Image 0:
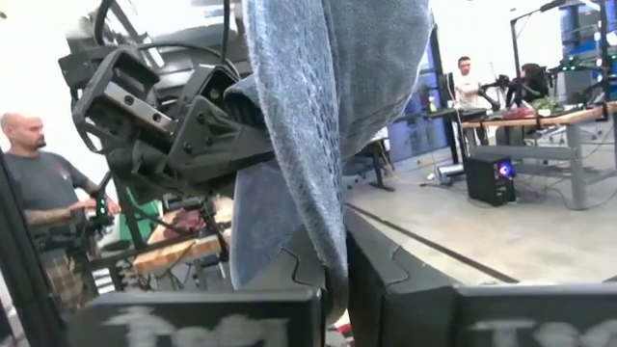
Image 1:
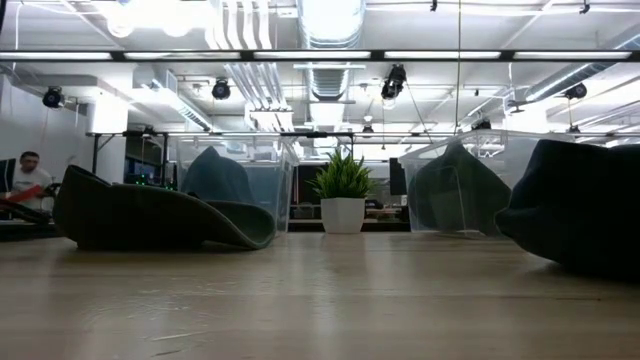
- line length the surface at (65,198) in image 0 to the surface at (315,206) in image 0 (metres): 2.02
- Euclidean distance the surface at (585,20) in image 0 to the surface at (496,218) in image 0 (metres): 2.82
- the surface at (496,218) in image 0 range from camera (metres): 3.06
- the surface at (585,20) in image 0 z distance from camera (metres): 3.75
